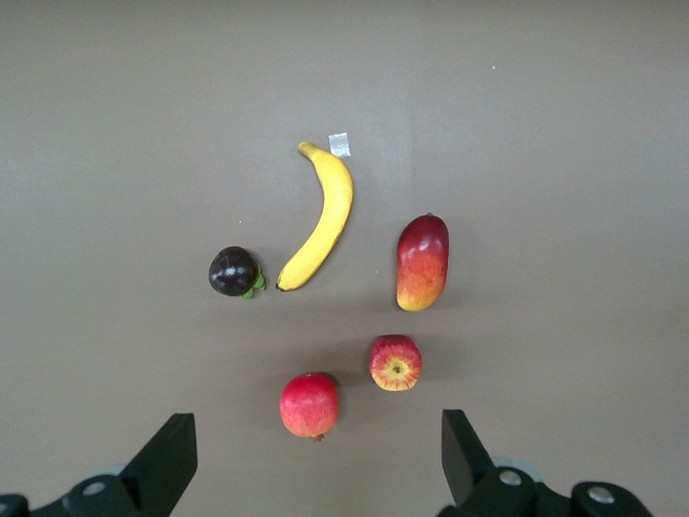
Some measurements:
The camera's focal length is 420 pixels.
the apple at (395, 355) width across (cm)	6.3
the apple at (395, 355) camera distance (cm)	50.7
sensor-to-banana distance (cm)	52.4
